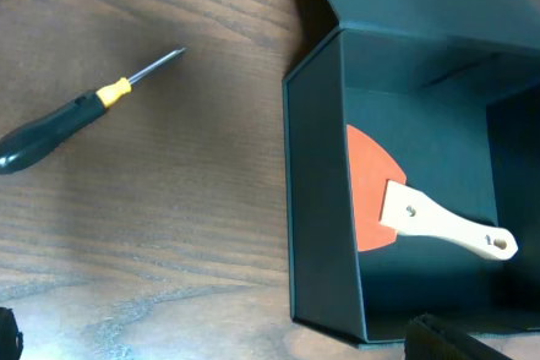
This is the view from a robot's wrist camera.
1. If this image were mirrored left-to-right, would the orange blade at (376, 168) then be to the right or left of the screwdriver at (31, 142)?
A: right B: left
B: left
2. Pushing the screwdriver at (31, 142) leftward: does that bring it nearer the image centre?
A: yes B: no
B: no
